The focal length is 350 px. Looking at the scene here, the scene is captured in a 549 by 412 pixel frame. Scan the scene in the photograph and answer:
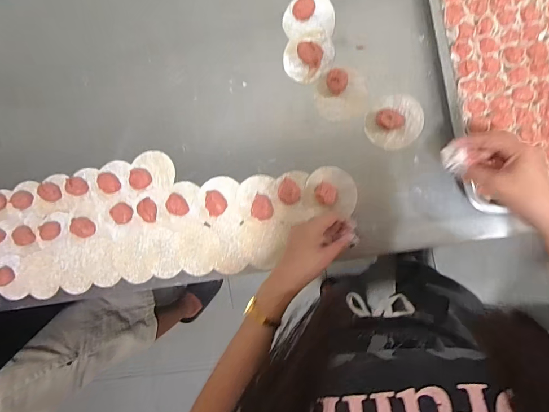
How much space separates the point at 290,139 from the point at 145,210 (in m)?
0.270

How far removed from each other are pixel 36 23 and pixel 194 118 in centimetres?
35.3

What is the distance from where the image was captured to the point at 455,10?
47.5cm

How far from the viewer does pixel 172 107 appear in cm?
62.2

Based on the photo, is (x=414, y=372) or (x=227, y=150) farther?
(x=227, y=150)

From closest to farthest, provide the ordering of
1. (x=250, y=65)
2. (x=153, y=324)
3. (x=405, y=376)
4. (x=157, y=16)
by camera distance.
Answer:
1. (x=405, y=376)
2. (x=250, y=65)
3. (x=157, y=16)
4. (x=153, y=324)

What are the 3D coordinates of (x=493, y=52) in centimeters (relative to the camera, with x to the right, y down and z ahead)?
(30.5, -21.2, 46.3)

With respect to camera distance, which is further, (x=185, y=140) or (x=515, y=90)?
(x=185, y=140)

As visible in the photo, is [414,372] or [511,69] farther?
[511,69]

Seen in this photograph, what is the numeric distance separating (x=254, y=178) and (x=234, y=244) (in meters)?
0.115

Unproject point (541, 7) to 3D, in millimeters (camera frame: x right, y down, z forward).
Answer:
(363, -269, 447)

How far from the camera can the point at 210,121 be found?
0.601 metres

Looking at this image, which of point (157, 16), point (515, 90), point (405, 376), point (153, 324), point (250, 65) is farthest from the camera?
point (153, 324)

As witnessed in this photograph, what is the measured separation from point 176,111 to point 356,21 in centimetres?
33.1

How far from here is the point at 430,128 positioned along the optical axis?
509 mm

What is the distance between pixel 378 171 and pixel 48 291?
63.3 centimetres

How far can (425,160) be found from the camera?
0.514 m

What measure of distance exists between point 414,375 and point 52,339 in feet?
2.864

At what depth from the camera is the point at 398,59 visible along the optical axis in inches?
20.69

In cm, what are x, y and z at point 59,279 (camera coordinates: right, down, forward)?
(-38.7, 13.3, 67.9)

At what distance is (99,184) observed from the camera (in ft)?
2.105

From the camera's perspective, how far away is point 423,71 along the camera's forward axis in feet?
1.697

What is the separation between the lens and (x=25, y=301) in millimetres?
696
